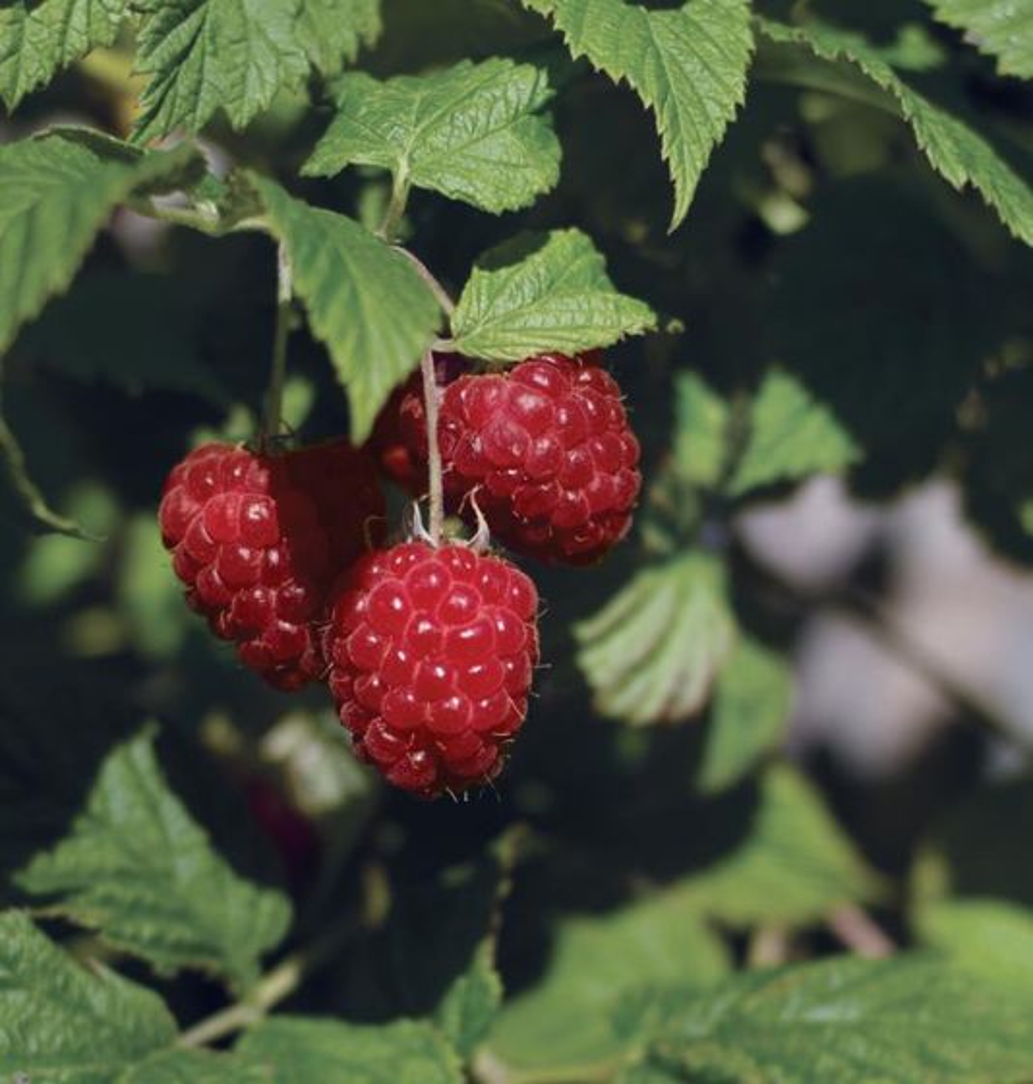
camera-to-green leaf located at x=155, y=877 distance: 29 cm
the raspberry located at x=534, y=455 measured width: 2 cm
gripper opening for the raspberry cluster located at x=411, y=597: 4 cm
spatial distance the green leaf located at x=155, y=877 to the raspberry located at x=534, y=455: 7 cm
